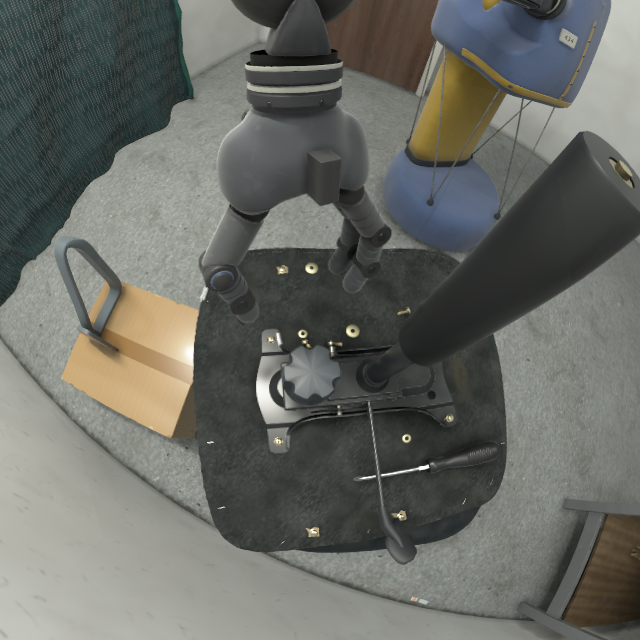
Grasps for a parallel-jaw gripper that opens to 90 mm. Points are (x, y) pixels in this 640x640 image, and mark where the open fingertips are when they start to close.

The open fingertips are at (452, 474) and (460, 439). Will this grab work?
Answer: Yes

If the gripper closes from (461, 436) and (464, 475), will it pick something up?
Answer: Yes

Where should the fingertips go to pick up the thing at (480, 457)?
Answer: [[438, 448], [442, 474]]

